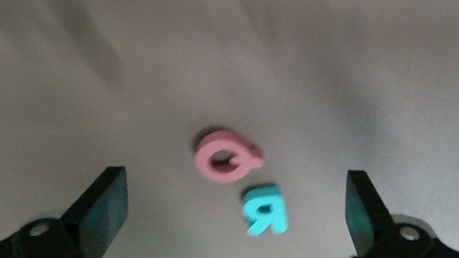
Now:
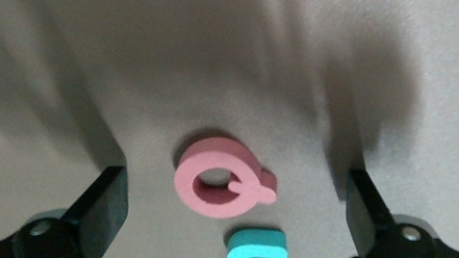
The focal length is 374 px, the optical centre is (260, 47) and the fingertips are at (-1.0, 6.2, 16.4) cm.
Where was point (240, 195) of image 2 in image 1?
[240, 165]
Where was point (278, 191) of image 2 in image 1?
[265, 157]
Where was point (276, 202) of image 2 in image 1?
[265, 165]
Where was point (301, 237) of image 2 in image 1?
[292, 187]
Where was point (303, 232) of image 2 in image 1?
[292, 184]
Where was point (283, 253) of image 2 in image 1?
[280, 200]
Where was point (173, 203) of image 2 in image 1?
[195, 176]
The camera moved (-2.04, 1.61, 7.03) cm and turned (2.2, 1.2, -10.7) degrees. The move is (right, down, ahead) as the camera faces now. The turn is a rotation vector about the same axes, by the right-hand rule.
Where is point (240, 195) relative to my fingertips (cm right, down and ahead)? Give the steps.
Same point in image 1: (240, 165)
Lens distortion: small
With the camera's turn undone = (240, 165) rotated by (-2.2, -1.2, 10.7) degrees = (209, 175)
Disparity in x = 209 - 240 = -31 px
Pixels from centre = 209 - 260 = -51 px
Depth = (focal length * move right - pixels from centre * move ahead) / disparity = (374 * (-2.04) - (-51) * 7.03) / (-31) = (-762.96 - (-358.53)) / (-31) = -404.43 / (-31) = 13.0 cm
Right of the camera = (x - centre x) * depth / focal length = (240 - 260) * 13.0 / 374 = -0.7 cm
Down from the camera = (y - centre y) * depth / focal length = (195 - 47) * 13.0 / 374 = 5.1 cm
From the fingertips = (right, down, depth) - fingertips = (-0.7, 5.1, 13.0) - (-1.0, 6.2, 16.4) = (0.3, -1.1, -3.4) cm
Would the fingertips close on that exact spot? maybe
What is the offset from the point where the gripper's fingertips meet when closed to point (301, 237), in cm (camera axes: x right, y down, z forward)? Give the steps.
Same point in image 1: (292, 187)
Lens distortion: small
With the camera's turn undone = (292, 187) rotated by (-2.2, -1.2, 10.7) degrees = (256, 206)
Disparity in x = 256 - 301 = -45 px
Pixels from centre = 256 - 260 = -4 px
Depth = (focal length * move right - pixels from centre * move ahead) / disparity = (374 * (-2.04) - (-4) * 7.03) / (-45) = (-762.96 - (-28.12)) / (-45) = -734.84 / (-45) = 16.3 cm
Right of the camera = (x - centre x) * depth / focal length = (301 - 260) * 16.3 / 374 = 1.8 cm
Down from the camera = (y - centre y) * depth / focal length = (237 - 47) * 16.3 / 374 = 8.3 cm
From the fingertips = (right, down, depth) - fingertips = (1.8, 8.3, 16.3) - (-1.0, 6.2, 16.4) = (2.8, 2.1, -0.1) cm
Would the fingertips close on that exact spot? no
